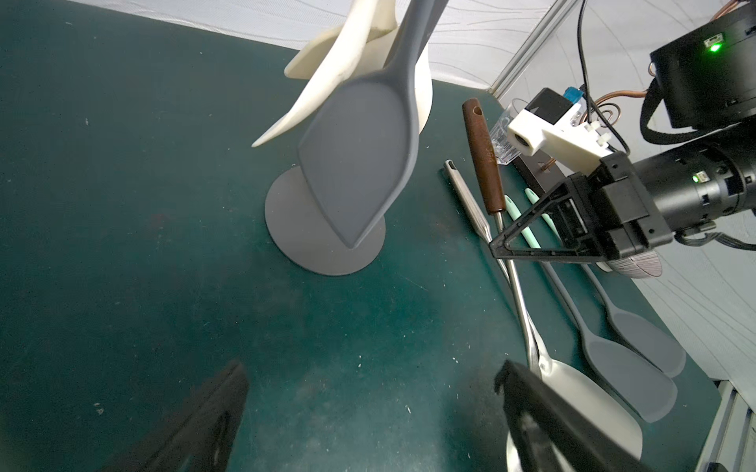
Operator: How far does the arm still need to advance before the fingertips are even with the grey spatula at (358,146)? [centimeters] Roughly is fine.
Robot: 10
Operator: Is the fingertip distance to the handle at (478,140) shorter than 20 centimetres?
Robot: Nope.
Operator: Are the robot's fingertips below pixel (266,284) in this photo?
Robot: Yep.
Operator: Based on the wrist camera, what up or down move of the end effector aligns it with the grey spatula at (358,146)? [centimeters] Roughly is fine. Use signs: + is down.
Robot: -6
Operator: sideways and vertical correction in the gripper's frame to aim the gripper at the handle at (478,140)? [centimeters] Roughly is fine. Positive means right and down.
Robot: 11, -4
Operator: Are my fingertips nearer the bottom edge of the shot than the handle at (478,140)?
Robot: Yep.
